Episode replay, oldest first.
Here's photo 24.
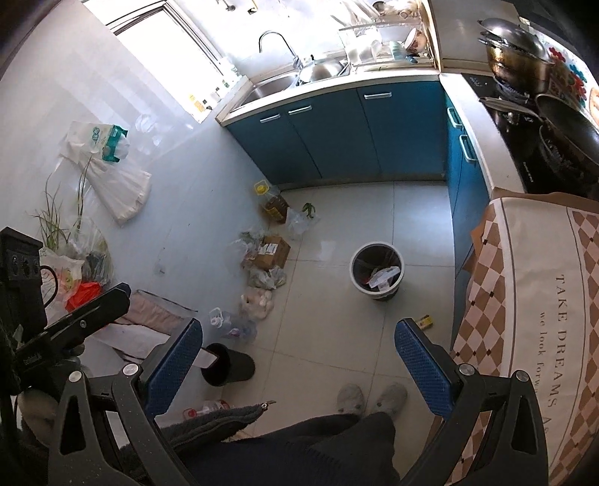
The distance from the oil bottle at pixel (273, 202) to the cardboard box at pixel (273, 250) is 0.336 metres.
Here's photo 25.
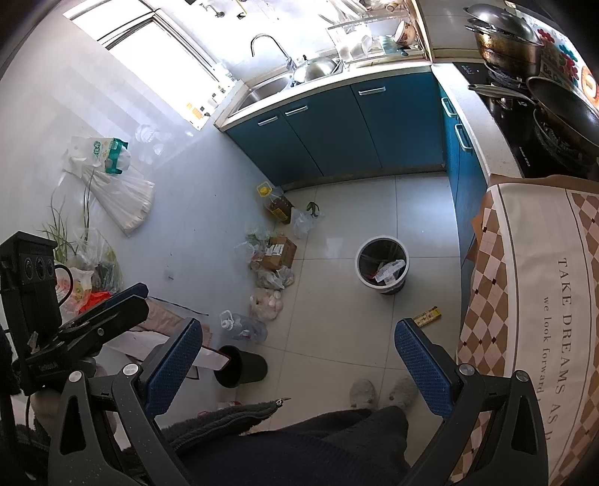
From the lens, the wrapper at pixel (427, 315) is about 0.955 metres away.
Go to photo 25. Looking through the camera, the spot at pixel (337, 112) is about 1.001 metres away.
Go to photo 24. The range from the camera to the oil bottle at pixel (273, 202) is 1.491 metres.
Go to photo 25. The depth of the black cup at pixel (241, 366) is 1.183 metres.
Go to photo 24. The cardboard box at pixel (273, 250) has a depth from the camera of 1.386 metres.
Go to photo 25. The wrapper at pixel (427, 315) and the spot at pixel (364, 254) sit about 0.441 metres from each other.
